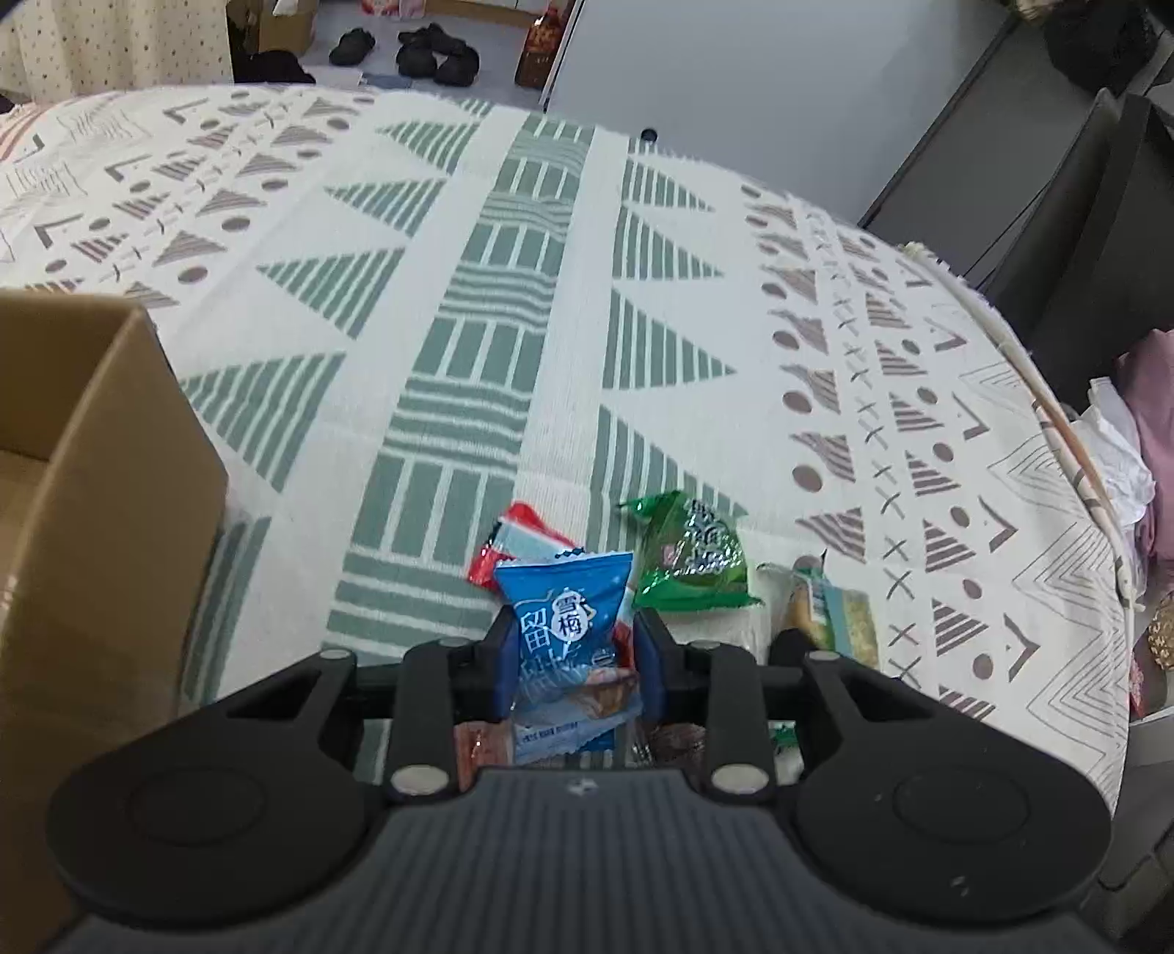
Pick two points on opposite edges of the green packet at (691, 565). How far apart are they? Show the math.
Actual size: about 4.3 cm
Edges: (682, 491), (698, 612)
Size in the image = sqrt((698 - 682)^2 + (612 - 491)^2) = 122 px
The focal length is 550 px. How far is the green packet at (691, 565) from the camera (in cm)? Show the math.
Distance from the camera = focal length * actual size / size in the image = 550 * 4.3 / 122 = 19.4 cm
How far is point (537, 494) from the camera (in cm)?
20.1
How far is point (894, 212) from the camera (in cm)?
112.5
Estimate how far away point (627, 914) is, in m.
0.040
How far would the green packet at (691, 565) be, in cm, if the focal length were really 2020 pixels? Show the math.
Distance from the camera = focal length * actual size / size in the image = 2020 * 4.3 / 122 = 71.2 cm
